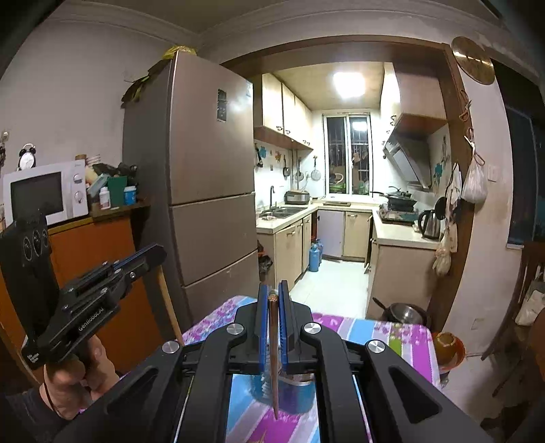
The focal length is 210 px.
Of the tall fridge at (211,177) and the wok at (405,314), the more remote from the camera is the wok.
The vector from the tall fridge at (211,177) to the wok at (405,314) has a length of 1.53 meters.
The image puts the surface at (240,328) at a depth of 0.08 meters.
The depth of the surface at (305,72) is 1.68 meters.
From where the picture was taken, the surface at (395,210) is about 1.71 meters away.
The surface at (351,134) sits 2.91 meters from the camera.
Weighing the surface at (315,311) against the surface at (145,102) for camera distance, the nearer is the surface at (145,102).
